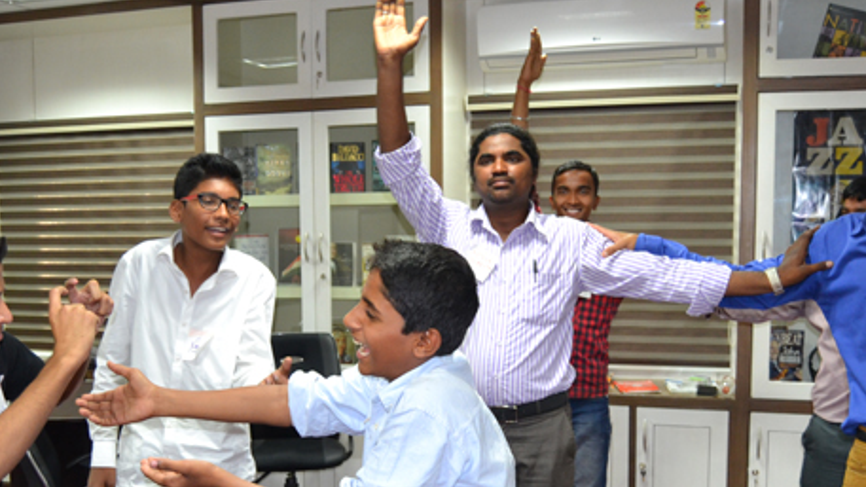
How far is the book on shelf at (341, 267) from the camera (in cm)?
480.1
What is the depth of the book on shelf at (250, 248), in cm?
492.2
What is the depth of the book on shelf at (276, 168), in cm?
480.9
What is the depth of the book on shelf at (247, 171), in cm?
485.2
